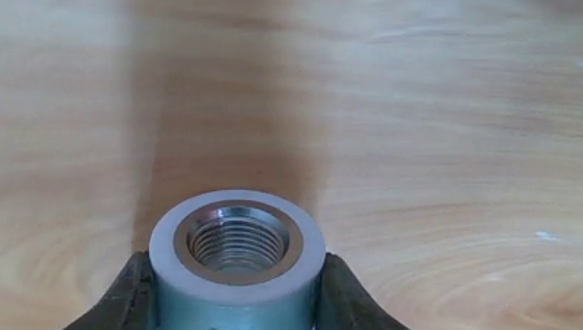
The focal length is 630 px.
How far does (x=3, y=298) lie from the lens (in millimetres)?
165

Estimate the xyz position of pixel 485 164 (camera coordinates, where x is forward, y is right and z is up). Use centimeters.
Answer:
(15.3, 4.6, 0.0)

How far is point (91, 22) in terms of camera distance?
0.123m

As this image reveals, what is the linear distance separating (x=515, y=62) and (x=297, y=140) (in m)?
0.049

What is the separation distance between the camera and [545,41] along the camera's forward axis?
0.136m

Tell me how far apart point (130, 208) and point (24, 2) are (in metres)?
0.054

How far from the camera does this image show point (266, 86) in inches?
5.34

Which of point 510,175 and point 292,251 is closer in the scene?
point 292,251

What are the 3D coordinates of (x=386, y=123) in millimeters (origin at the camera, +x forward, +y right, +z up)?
(144, 21, 9)

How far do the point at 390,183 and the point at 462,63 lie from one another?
0.033m

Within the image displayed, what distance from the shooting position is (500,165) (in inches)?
6.05

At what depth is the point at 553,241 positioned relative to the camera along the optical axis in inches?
6.70

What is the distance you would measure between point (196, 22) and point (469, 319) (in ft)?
0.388

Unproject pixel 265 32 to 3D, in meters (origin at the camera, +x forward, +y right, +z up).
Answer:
(0.129, -0.006, 0.027)

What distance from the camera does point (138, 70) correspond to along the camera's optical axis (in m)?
0.130

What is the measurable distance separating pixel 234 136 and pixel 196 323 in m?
0.042

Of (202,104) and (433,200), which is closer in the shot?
(202,104)

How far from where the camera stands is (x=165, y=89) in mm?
134

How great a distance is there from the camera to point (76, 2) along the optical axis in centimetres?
12.1

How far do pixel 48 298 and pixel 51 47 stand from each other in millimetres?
75
